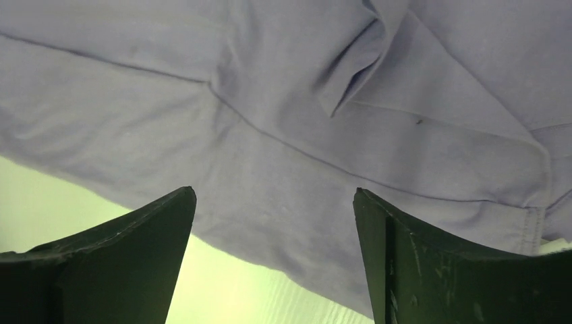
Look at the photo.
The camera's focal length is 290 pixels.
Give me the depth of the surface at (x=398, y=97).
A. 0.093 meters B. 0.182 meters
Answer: B
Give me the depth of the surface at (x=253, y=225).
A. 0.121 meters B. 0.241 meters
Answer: B
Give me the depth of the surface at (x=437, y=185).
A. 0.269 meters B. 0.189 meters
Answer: B
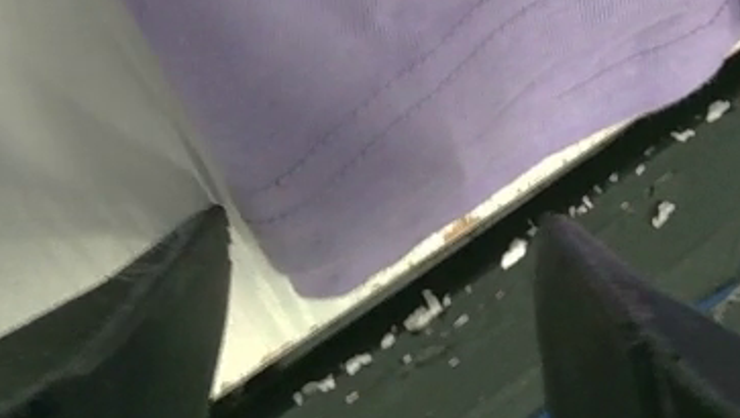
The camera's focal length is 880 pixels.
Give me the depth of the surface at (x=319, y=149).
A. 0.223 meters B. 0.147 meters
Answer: B
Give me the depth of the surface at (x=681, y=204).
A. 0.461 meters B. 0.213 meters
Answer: B
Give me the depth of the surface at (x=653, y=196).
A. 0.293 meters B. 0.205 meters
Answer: B
